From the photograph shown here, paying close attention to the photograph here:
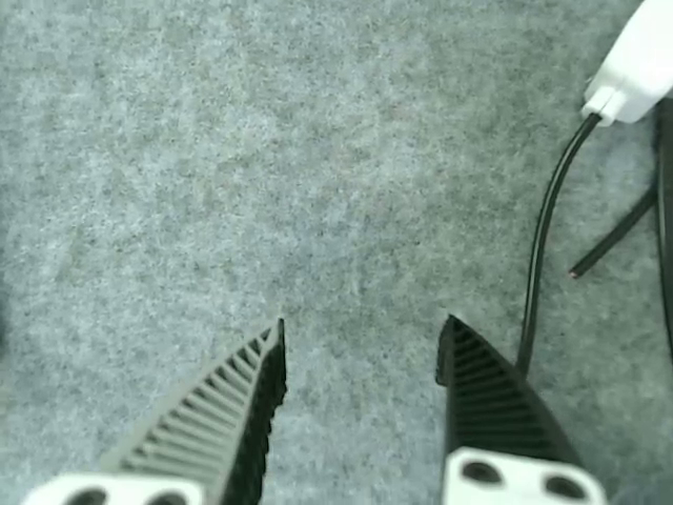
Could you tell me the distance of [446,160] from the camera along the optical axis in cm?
14.8

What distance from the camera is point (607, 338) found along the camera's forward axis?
142 mm

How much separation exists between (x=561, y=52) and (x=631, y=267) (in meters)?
0.069

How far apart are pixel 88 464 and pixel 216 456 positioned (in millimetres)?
93

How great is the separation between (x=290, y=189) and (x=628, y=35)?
0.326 ft

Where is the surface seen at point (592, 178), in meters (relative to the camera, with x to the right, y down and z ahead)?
(0.080, -0.020, 0.145)

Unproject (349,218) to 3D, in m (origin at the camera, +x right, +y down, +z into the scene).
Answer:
(0.007, -0.009, 0.148)

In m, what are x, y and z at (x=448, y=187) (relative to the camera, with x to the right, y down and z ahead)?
(0.037, -0.018, 0.147)

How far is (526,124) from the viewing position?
0.485 feet

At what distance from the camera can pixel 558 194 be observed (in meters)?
0.146

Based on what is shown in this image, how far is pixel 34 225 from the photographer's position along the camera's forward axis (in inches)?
6.03

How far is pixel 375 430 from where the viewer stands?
0.143 metres

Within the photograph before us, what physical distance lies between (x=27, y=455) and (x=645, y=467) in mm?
185

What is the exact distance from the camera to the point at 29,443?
0.488 ft

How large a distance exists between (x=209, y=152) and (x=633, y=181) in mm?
130

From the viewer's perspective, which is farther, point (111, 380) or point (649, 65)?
point (111, 380)

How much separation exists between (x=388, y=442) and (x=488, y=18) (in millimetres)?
134

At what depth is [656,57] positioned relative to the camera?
12.2 centimetres

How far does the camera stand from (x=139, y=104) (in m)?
0.154

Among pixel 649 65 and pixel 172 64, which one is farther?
pixel 172 64
